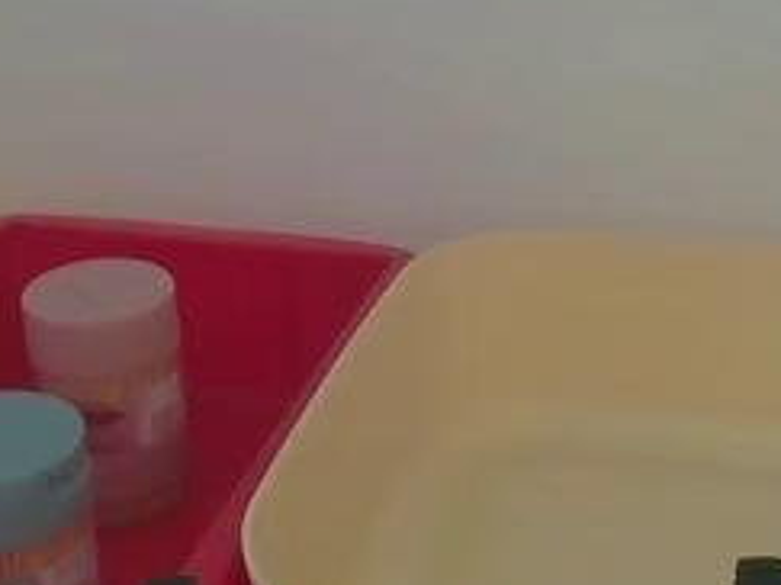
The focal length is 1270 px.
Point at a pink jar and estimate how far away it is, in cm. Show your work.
Position in the image: (104, 313)
Opposite edges: (95, 262), (119, 522)
Size in the image = sqrt((119 - 95)**2 + (522 - 262)**2) = 261 px
Real size ~ 8.8 cm
Depth = focal length * real size / size in the image = 1270 * 8.8 / 261 = 42.8 cm
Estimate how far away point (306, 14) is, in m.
0.519
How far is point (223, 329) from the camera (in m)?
0.501
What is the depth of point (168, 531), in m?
0.432
